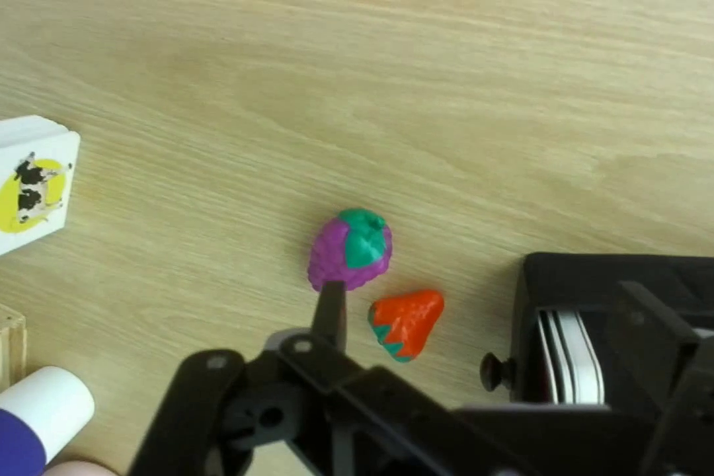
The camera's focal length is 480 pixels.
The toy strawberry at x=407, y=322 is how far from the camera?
0.310 metres
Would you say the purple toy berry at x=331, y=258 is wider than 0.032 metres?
Yes
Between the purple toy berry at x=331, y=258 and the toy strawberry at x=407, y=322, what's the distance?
0.065 metres
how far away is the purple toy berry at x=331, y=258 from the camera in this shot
0.295 metres
